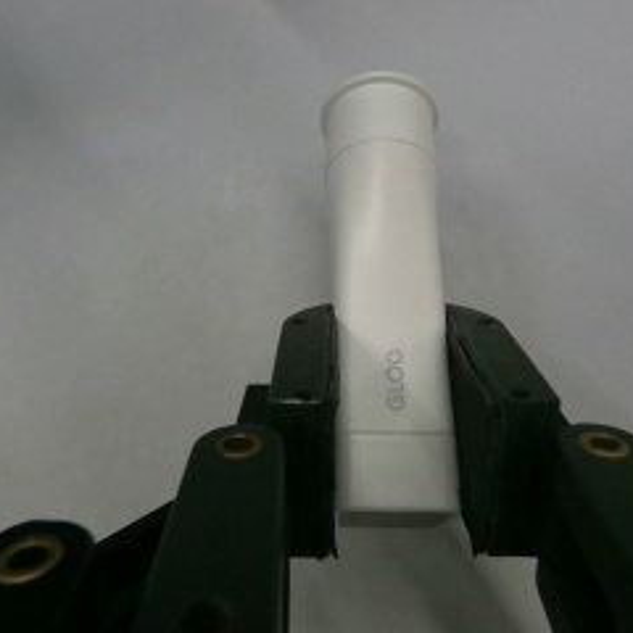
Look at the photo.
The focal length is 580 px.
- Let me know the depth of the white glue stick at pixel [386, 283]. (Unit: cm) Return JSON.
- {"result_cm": 8.4}
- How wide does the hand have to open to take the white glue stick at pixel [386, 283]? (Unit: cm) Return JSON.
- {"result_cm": 1.6}
